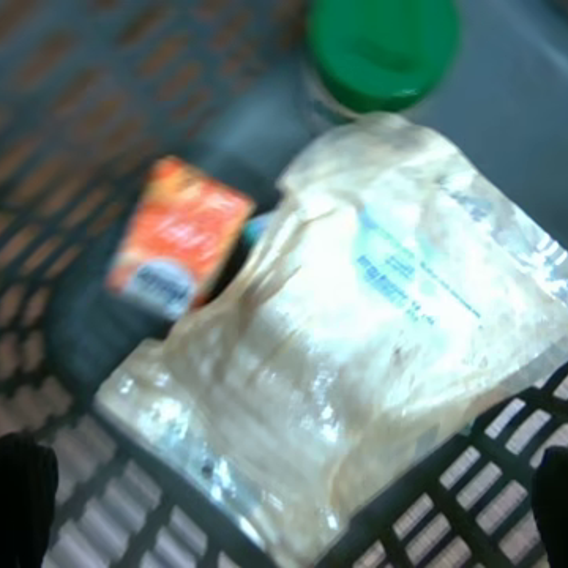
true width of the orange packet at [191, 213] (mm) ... 54
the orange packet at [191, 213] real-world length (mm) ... 77
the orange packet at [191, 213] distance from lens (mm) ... 272
